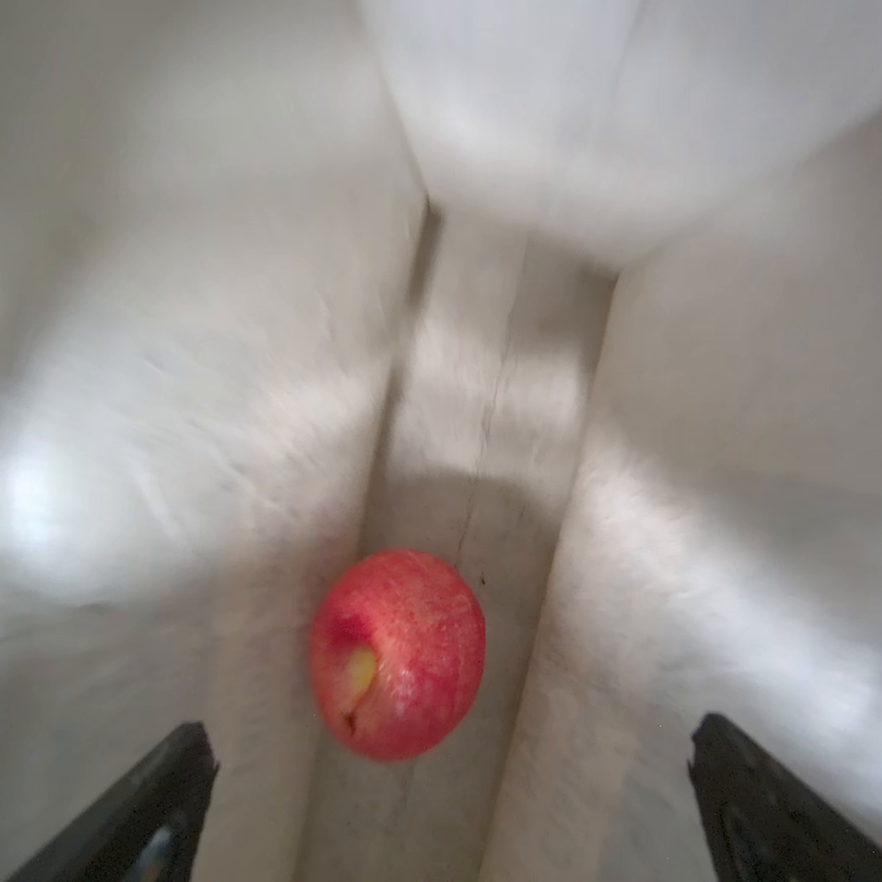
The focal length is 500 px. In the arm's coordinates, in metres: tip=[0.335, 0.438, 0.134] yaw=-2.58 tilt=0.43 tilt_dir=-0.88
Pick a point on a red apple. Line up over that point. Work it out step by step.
Red apple: pixel (400, 622)
Spot straight below the gripper: (449, 626)
Gap right in the image: about -0.015 m
Gap up in the image: about 0.002 m
Image right, in the arm's axes = (cos(yaw), sin(yaw)) = (cos(-2.58), sin(-2.58)) = (-0.846, -0.533)
Image up, in the arm's axes = (-sin(yaw), cos(yaw)) = (0.533, -0.846)
Move = gap right * image right + gap up * image up = -0.015 * (-0.846, -0.533) + 0.002 * (0.533, -0.846) = (0.014, 0.006) m
Goal = tip + move = (0.335, 0.438) + (0.014, 0.006) = (0.349, 0.444) m
Length of the move = sqrt(0.014^2 + 0.006^2) = 0.015 m
Lined up already (within 0.02 m)? 0.015 < 0.02, so yes
